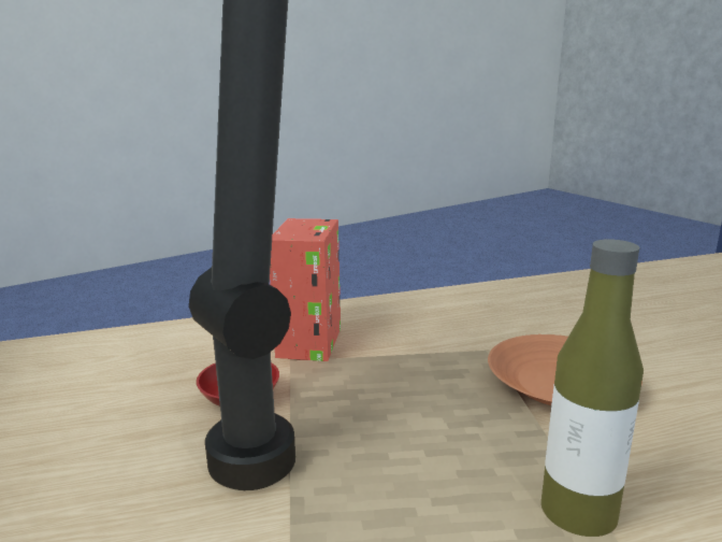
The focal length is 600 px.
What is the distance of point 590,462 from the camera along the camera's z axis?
0.465 metres

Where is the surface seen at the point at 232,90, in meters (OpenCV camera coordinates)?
(-0.096, -0.135, 0.446)

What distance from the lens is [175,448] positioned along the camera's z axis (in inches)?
23.26

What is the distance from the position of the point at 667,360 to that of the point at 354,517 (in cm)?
46.8

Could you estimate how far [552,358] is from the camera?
0.749m

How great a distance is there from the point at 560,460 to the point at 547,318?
41.9 centimetres

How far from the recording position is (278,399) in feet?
2.219

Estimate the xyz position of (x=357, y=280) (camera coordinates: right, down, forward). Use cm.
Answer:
(-2.1, 4.5, 295.6)

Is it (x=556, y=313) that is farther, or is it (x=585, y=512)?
(x=556, y=313)

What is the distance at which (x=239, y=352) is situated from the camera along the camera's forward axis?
484 millimetres

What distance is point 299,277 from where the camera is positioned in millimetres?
722

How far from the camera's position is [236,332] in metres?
0.478

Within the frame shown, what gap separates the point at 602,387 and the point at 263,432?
11.11 inches

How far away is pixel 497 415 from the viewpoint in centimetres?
64.5

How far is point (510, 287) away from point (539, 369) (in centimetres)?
27.8

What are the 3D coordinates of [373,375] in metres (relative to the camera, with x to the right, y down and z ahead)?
(0.014, 0.125, 0.723)

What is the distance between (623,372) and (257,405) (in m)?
0.293

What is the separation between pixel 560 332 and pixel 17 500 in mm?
665

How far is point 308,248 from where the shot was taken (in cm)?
70.7
